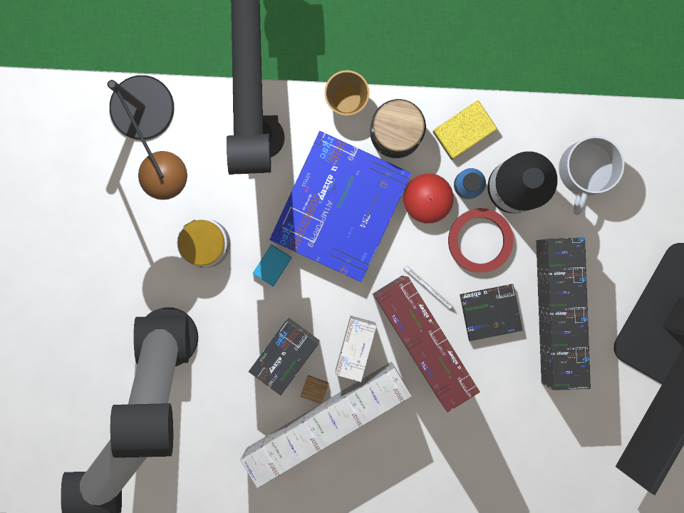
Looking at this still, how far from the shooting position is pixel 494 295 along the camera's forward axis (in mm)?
2935

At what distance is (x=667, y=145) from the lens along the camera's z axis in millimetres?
2965

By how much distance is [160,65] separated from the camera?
384.0cm

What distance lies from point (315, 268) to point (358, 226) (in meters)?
0.115

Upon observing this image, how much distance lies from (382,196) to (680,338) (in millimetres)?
543

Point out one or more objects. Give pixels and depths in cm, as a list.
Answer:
- cup (346, 92): 296.2 cm
- jar (397, 128): 282.3 cm

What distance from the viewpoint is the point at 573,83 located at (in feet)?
12.595

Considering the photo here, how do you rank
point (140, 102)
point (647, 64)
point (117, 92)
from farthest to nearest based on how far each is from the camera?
point (647, 64), point (140, 102), point (117, 92)

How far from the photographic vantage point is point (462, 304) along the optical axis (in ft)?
9.680

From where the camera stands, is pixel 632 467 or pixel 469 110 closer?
pixel 632 467

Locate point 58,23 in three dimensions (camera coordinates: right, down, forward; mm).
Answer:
(-605, -496, 3841)

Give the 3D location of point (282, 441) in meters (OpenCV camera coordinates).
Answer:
(-0.092, 0.285, 2.777)

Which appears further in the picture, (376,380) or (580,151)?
(580,151)

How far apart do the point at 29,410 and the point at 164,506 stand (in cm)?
27.3

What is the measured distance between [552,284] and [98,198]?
759 mm

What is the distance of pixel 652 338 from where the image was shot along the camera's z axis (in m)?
2.954

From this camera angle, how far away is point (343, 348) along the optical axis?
2786mm

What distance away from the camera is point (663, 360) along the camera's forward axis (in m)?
2.954
